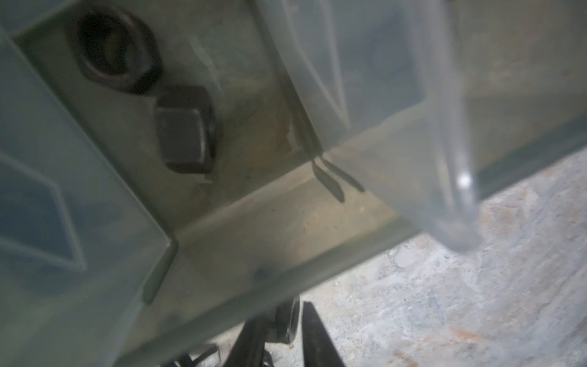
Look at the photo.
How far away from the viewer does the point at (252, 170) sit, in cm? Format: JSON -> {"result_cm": 7.9}
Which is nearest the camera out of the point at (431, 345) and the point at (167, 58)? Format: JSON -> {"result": "point at (167, 58)"}
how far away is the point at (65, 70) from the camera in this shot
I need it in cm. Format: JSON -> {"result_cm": 6.1}
